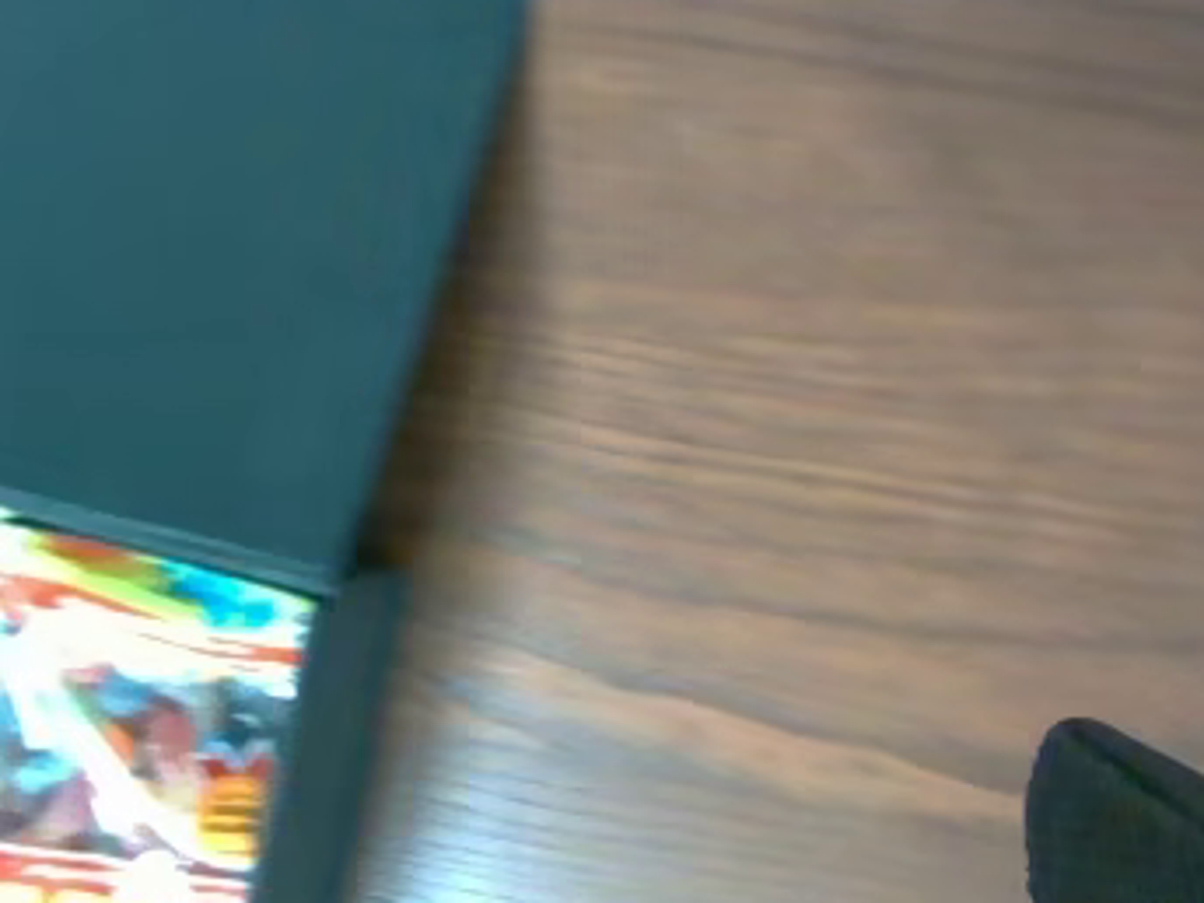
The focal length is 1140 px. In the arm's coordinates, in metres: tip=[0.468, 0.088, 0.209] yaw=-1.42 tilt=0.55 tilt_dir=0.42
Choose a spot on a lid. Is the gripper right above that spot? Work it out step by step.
Lid: at (36, 281)
Spot straight below the gripper: (593, 605)
Error right in the image ≈ -0.132 m
Error up in the image ≈ 0.081 m
Image right, in the arm's axes = (cos(yaw), sin(yaw)) = (cos(-1.42), sin(-1.42)) = (0.150, -0.989)
Image up, in the arm's axes = (-sin(yaw), cos(yaw)) = (0.989, 0.150)
Move = error right × image right + error up × image up = -0.132 × (0.150, -0.989) + 0.081 × (0.989, 0.150) = (0.060, 0.143) m
New position = tip + move = (0.468, 0.088) + (0.060, 0.143) = (0.528, 0.231) m
Length of the move = √(0.060² + 0.143²) = 0.155 m
Lined up (within 0.02 m)? 0.155 ≥ 0.02, so no
